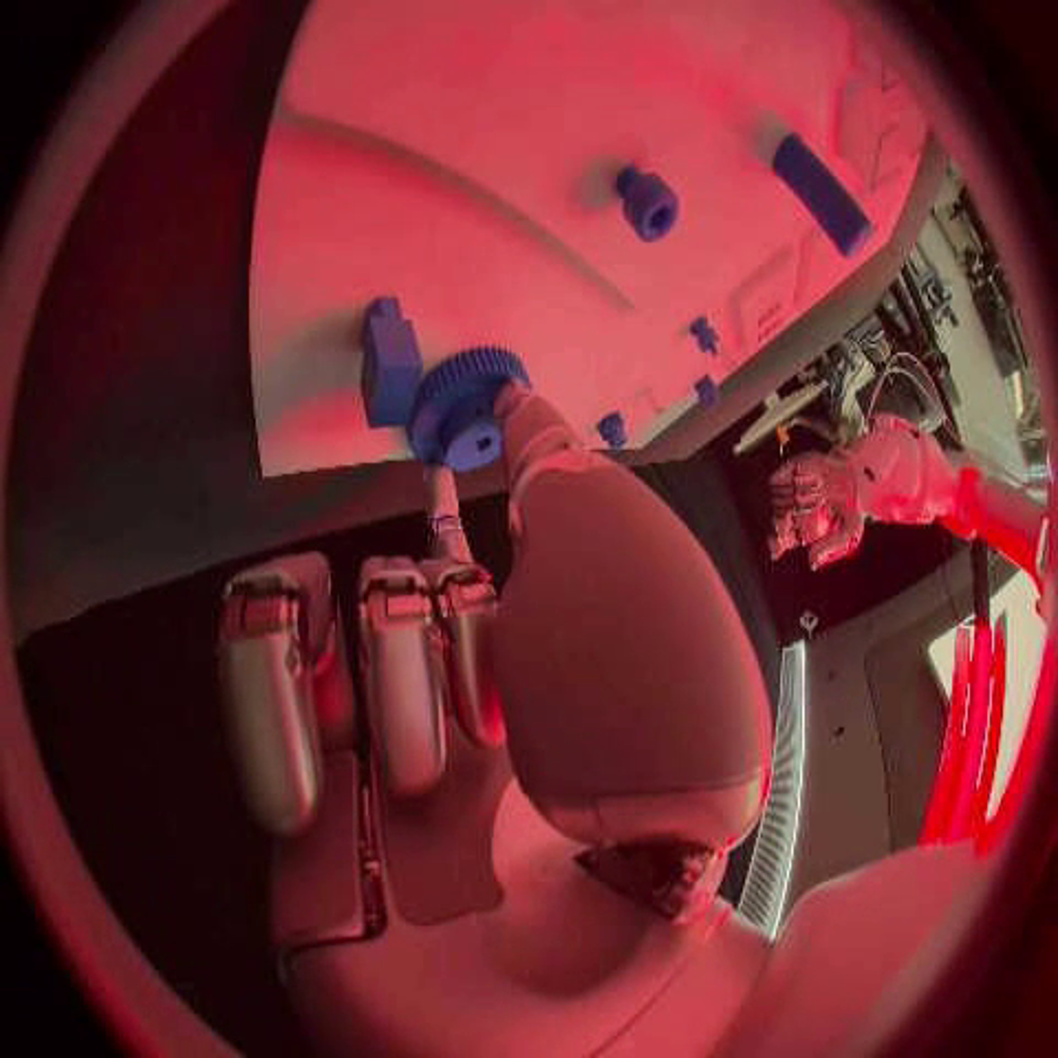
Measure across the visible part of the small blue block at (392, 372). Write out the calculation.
Actual span ≈ 3.0 cm
Opposite edges: (392, 298), (392, 424)
Apparent span = 424 - 298 = 126 px
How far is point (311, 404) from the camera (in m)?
0.086
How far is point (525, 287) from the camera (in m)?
0.090
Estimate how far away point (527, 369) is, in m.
0.132
